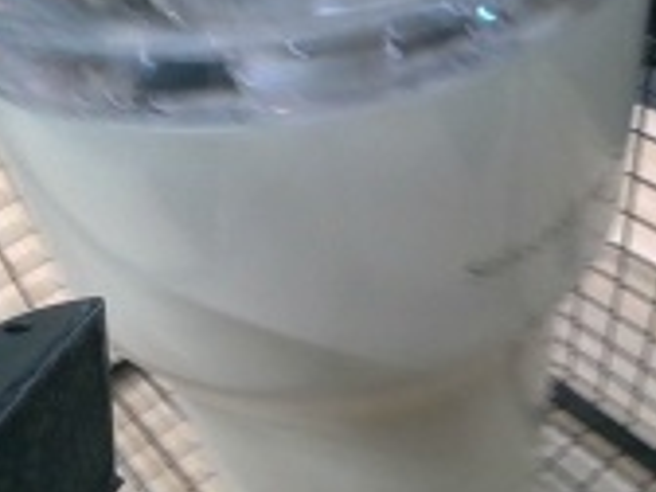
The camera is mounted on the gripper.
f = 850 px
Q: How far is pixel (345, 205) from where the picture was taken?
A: approx. 9.5 centimetres
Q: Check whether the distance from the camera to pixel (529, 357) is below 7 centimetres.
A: no
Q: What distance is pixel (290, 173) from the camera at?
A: approx. 9.2 centimetres
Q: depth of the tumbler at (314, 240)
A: approx. 9.8 centimetres
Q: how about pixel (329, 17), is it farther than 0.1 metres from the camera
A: no
